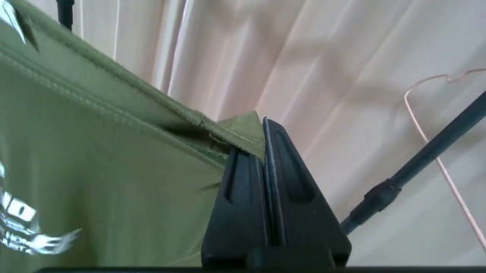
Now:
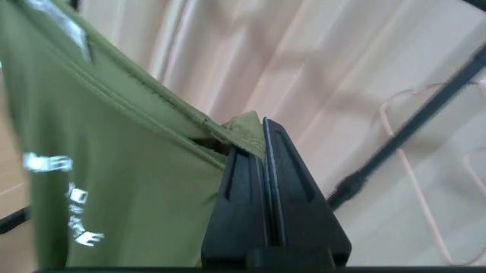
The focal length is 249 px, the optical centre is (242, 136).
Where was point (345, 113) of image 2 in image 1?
[366, 104]
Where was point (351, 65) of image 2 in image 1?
[372, 52]
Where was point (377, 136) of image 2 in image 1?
[405, 130]
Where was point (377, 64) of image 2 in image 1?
[402, 48]
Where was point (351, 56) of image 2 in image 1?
[371, 41]
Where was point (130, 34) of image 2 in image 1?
[131, 36]
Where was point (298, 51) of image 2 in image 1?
[310, 40]
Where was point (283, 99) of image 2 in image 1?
[297, 93]
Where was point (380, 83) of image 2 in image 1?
[406, 70]
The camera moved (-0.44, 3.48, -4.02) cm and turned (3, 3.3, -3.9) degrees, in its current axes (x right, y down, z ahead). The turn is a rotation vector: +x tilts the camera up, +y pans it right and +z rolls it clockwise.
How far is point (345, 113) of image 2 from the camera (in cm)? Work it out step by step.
In image 1: (366, 104)
Lens distortion: small
Corrected for the turn = (366, 104) rotated by (-3, -3.3, 3.9) degrees = (349, 126)
Disparity in y = 126 - 113 = 13 px
Pixels from centre = 126 - 136 = -10 px
Depth = (focal length · move down - pixels from centre · move ahead) / disparity = (249 · 3.48 - (-10) · (-4.02)) / 13 = (866.52 - 40.2) / 13 = 826.32 / 13 = 63.6 cm
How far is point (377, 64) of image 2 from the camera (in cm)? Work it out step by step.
In image 1: (402, 48)
Lens distortion: small
Corrected for the turn = (402, 48) rotated by (-3, -3.3, 3.9) degrees = (385, 75)
Disparity in y = 75 - 64 = 11 px
Pixels from centre = 75 - 136 = -61 px
Depth = (focal length · move down - pixels from centre · move ahead) / disparity = (249 · 3.48 - (-61) · (-4.02)) / 11 = (866.52 - 245.22) / 11 = 621.3 / 11 = 56.5 cm
